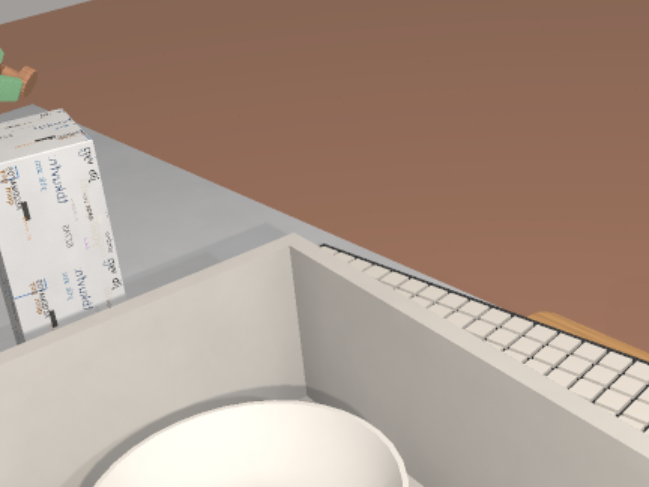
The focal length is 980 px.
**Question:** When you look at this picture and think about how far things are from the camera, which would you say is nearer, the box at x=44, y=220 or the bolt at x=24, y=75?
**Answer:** the box

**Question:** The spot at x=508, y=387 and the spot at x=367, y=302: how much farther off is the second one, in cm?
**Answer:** 8.2 centimetres

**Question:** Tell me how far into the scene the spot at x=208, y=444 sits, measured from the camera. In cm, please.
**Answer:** 54.8 centimetres

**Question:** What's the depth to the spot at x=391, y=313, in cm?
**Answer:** 54.2 centimetres

